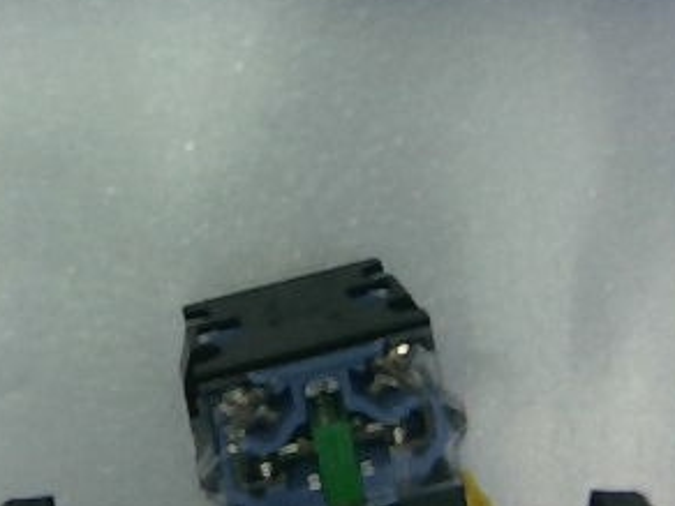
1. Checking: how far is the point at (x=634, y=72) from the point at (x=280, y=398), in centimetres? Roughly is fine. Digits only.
8
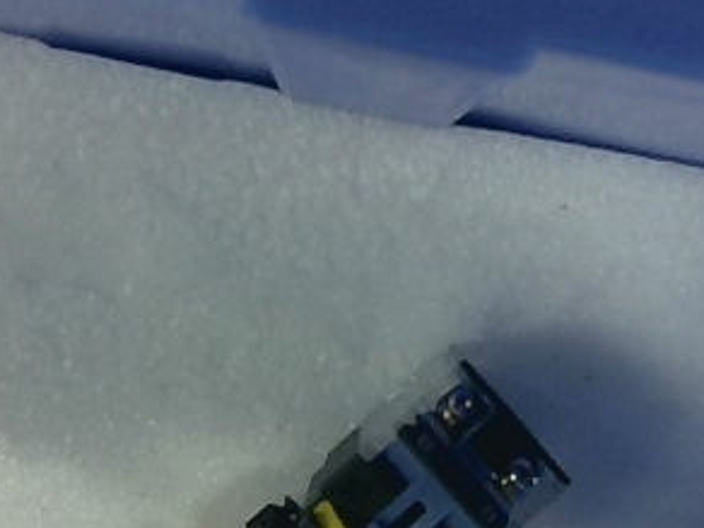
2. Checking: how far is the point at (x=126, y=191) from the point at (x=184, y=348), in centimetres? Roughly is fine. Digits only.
3
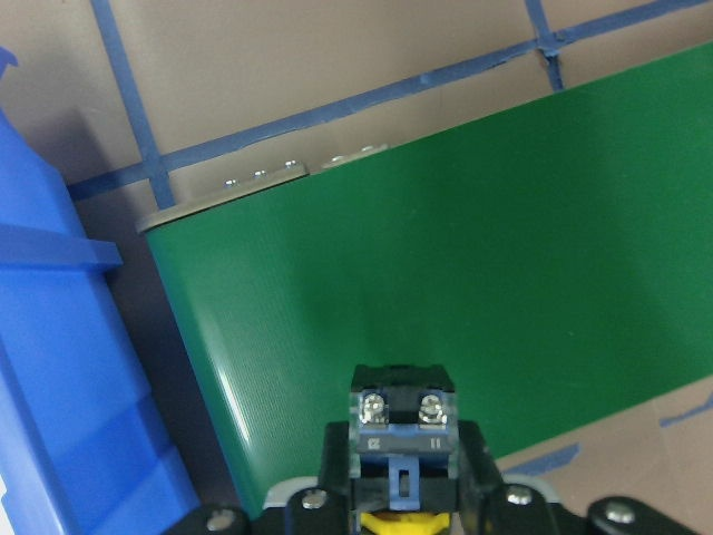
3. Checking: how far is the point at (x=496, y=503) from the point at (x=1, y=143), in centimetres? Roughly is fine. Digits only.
25
